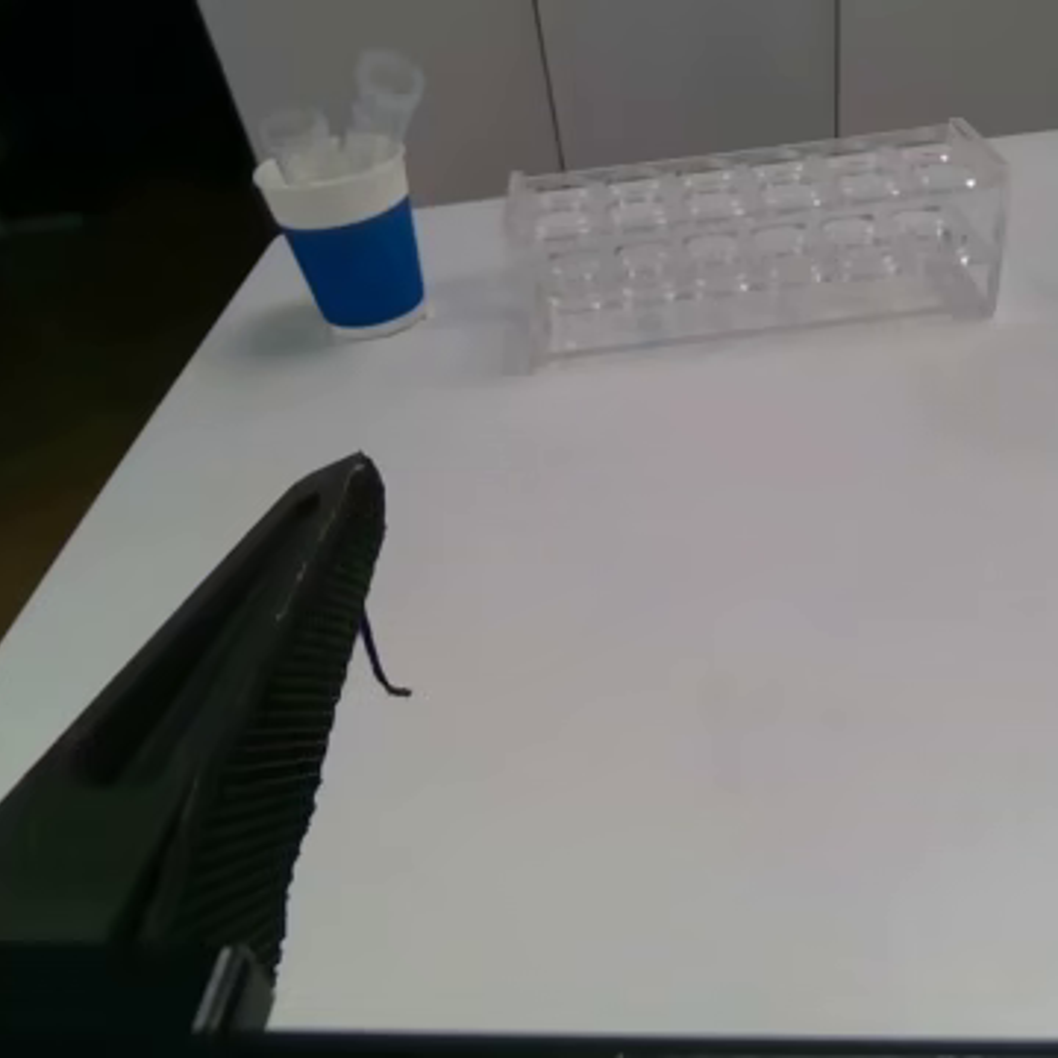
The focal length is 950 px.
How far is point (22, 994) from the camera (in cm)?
5.7
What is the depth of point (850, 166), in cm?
48.9
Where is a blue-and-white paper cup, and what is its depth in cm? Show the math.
Position in the image: (339, 216)
Edges: (330, 180), (355, 337)
Apparent span = √((355 - 330)² + (337 - 180)²) = 159 px
True span ≈ 8.5 cm
Depth = focal length × true span / apparent span = 950 × 8.5 / 159 = 50.8 cm
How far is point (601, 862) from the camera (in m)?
0.272
